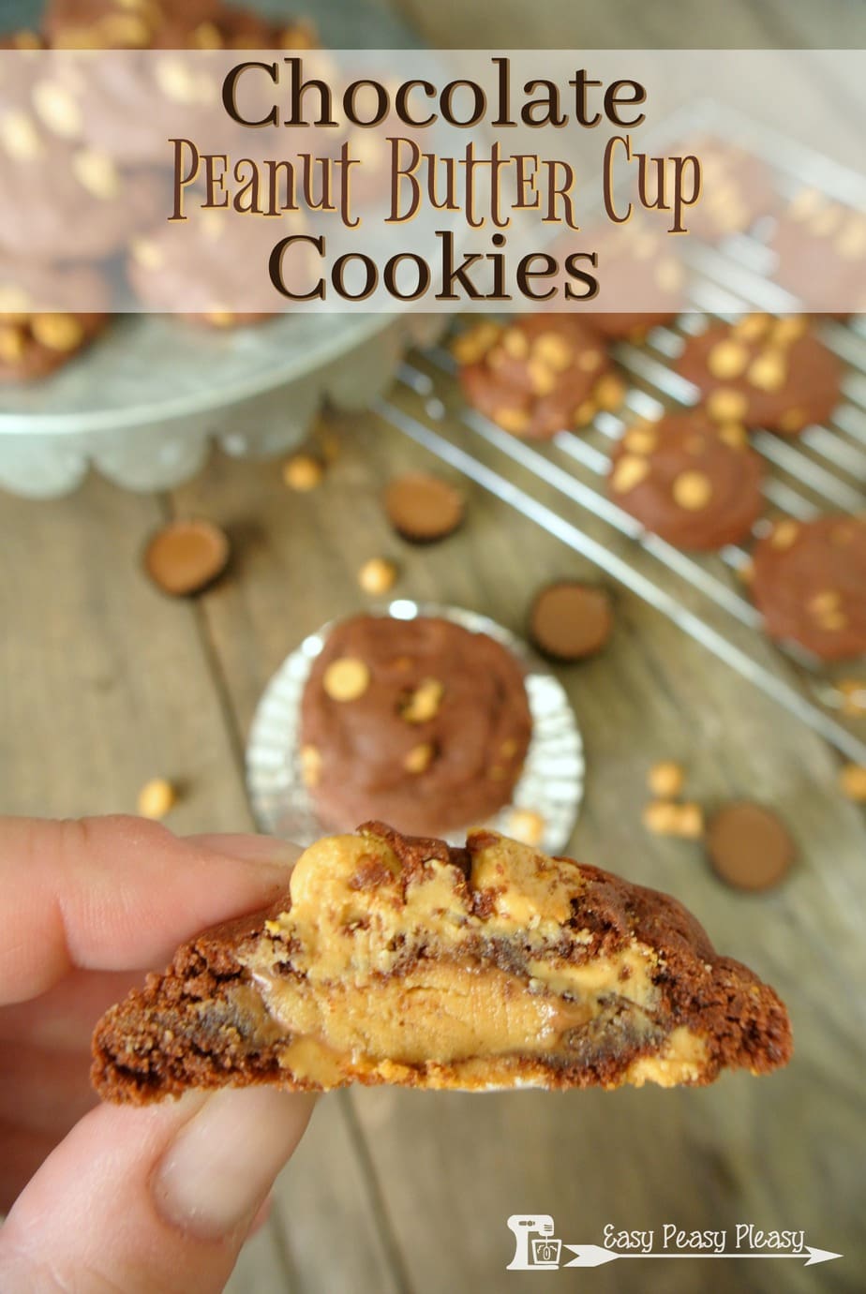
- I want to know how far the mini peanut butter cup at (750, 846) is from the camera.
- 40.0 centimeters
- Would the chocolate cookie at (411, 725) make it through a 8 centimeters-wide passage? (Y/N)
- Y
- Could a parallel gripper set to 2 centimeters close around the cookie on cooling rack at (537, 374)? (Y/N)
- N
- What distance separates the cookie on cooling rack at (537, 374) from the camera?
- 43.8 centimeters
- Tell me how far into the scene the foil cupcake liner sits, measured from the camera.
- 40.4 centimeters
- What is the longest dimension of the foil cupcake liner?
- 9.7 centimeters
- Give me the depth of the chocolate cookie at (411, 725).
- 36.7 centimeters
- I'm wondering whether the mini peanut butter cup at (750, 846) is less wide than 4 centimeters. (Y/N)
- Y
